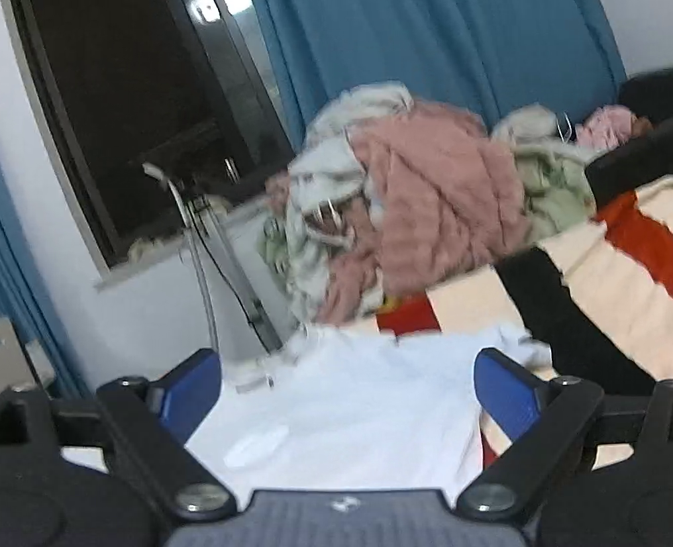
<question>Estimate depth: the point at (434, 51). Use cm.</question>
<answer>roughly 174.1 centimeters</answer>
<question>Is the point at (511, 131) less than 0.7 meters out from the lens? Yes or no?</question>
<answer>no</answer>
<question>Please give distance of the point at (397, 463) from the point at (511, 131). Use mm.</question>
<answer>roughly 1424 millimeters</answer>
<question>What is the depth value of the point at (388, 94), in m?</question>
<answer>roughly 1.471 meters</answer>
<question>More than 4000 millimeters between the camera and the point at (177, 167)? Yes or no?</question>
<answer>no</answer>
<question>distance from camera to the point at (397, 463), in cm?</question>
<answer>roughly 48.8 centimeters</answer>
